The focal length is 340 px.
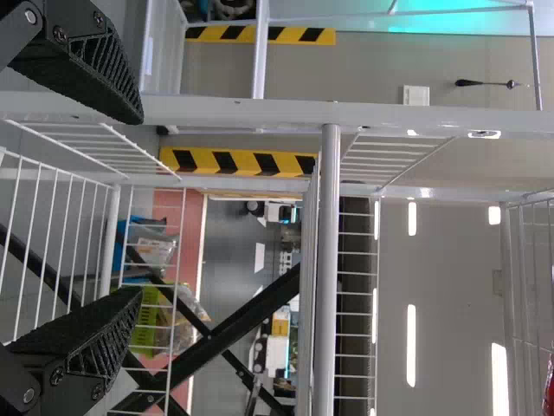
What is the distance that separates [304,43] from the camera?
1564 millimetres

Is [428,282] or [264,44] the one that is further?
[264,44]

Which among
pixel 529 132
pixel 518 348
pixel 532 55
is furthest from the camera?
pixel 532 55

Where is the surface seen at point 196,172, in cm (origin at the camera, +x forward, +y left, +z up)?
(153.2, 36.1, 14.3)

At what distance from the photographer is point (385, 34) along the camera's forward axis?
1543mm

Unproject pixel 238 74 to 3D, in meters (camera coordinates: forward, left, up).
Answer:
(1.567, 0.175, 0.599)

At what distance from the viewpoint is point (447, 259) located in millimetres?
451

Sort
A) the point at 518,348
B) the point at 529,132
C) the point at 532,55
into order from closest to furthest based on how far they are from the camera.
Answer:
the point at 529,132 < the point at 518,348 < the point at 532,55

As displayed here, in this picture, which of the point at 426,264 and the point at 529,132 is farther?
the point at 426,264

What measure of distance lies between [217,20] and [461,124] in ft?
5.571

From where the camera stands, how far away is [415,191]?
1.482ft

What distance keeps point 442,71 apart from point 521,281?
1348mm

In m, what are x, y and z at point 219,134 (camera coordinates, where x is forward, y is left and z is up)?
(1.539, 0.258, 0.316)

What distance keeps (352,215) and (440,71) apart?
1.361 metres

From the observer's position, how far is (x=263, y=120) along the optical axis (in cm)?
22.5

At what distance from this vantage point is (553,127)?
21.7 cm

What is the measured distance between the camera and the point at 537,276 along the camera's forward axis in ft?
1.456

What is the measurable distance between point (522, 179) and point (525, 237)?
1235 millimetres

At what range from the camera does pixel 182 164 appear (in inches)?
60.11

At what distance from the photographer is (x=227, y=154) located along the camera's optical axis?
59.56 inches

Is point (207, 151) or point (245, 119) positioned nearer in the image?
point (245, 119)

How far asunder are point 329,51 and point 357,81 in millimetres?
189

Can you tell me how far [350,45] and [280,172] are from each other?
2.214 ft
